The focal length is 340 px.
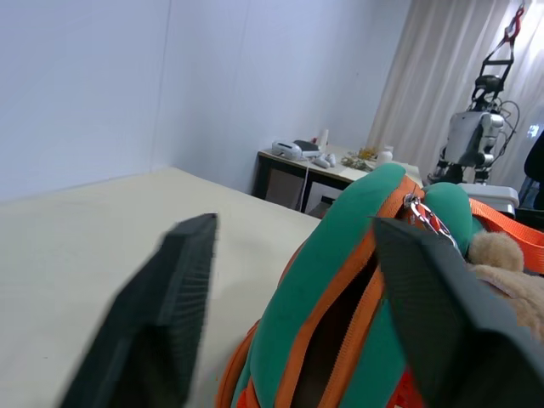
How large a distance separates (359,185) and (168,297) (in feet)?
0.365

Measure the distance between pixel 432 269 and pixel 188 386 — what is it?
0.060 m

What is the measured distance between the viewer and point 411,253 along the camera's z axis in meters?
0.079

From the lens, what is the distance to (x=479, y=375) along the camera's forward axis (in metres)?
0.064

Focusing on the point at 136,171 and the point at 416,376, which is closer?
the point at 416,376

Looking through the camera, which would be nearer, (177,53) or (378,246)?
(378,246)

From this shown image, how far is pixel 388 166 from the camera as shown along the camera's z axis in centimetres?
16.8

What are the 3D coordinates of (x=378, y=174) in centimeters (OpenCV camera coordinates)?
(5.0, -1.4, 15.8)

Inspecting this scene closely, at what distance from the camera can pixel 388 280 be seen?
0.094 metres

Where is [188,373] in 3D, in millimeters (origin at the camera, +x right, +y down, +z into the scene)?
(-18, 37, 73)

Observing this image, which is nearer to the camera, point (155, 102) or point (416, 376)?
point (416, 376)

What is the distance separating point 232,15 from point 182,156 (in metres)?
0.379

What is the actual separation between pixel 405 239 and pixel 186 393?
0.206ft

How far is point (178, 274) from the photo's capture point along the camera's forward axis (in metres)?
0.067

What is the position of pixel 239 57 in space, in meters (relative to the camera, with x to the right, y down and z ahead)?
(-0.089, -0.403, 0.909)

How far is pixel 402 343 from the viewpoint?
0.084 metres

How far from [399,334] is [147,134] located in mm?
762

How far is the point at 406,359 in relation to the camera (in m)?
0.081

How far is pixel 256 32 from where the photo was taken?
92.9cm

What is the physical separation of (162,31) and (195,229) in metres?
0.733

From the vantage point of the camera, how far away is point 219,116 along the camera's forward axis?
3.033ft
